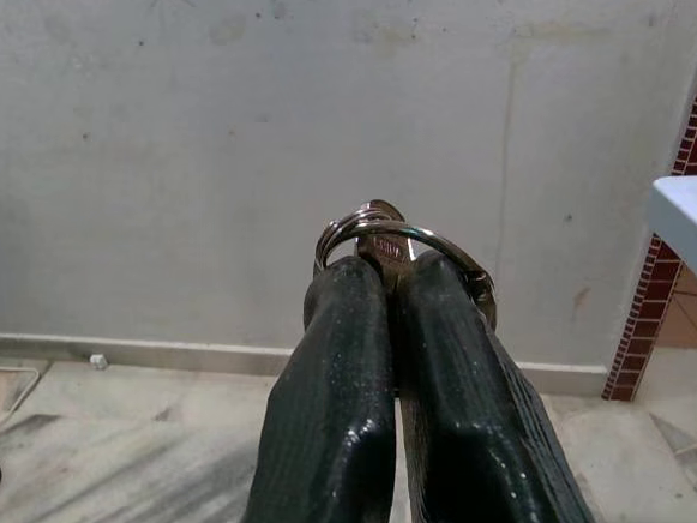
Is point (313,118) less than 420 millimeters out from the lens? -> No
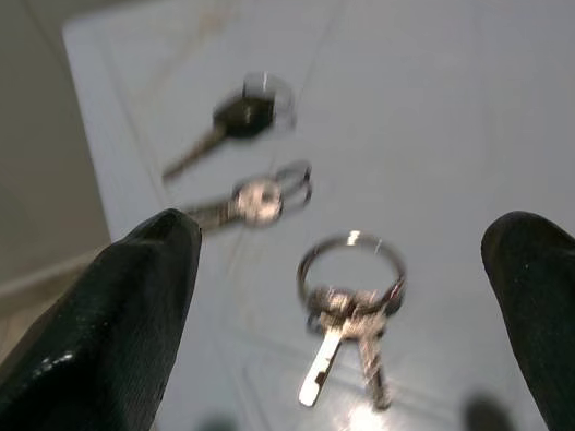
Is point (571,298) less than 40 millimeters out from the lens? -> No
